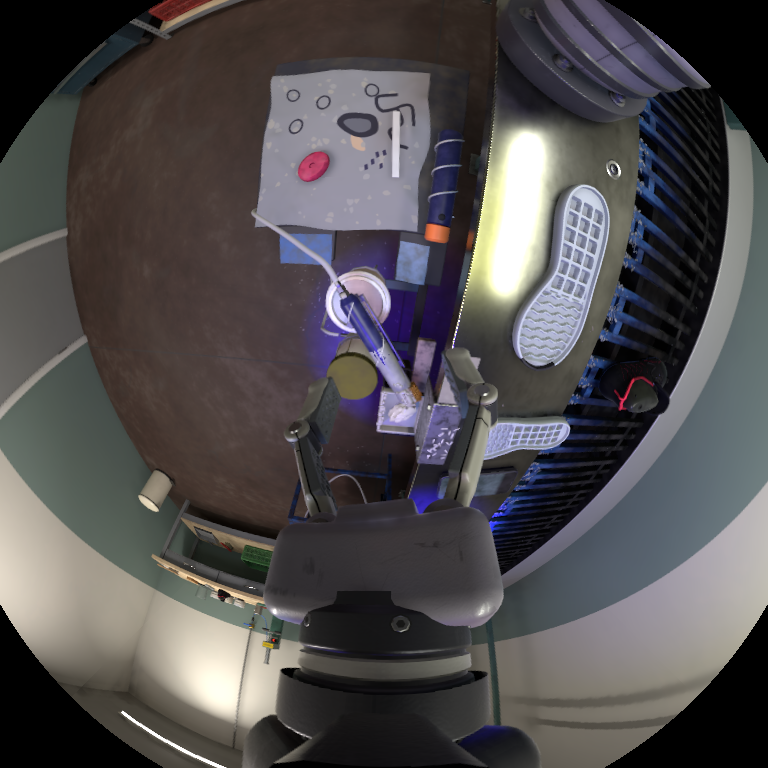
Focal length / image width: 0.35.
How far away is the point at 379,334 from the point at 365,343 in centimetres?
2.3

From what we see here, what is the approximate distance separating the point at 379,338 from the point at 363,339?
0.022 metres

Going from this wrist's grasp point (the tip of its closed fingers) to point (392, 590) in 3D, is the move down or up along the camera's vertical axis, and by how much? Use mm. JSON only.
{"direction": "down", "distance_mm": 38}

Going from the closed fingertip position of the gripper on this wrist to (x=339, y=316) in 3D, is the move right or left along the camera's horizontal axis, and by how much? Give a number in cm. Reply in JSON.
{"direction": "left", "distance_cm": 7.1}

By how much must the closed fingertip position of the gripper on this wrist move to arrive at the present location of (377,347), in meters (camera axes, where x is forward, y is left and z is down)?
(0.230, 0.011, -0.052)

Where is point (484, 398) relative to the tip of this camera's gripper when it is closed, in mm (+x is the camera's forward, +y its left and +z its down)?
(-38, -34, 3)

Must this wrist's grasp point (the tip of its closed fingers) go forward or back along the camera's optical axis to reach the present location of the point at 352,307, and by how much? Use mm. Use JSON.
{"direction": "forward", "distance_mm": 200}

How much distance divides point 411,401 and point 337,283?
205 millimetres

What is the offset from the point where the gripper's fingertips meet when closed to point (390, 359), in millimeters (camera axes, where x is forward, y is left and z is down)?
(244, -7, -37)

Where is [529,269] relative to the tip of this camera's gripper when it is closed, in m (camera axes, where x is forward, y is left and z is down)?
(0.130, -0.167, -0.136)

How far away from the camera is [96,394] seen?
49.35 inches

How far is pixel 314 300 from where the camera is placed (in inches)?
41.05

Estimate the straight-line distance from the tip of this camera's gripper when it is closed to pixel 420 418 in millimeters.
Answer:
335

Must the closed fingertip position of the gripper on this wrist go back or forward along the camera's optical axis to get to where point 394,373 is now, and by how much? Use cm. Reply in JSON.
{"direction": "forward", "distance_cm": 25.3}

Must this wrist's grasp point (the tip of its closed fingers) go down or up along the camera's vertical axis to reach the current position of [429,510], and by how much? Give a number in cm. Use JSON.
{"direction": "down", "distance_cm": 3.0}

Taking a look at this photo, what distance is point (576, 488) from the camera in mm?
573

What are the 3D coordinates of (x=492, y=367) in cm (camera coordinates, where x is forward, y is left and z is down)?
(33.4, -14.4, -2.2)

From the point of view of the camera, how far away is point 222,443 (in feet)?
5.120

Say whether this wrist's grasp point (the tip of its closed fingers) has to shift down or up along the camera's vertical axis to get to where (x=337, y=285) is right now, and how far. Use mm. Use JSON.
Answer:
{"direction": "up", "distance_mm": 128}

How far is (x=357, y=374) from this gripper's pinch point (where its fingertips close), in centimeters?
33.9
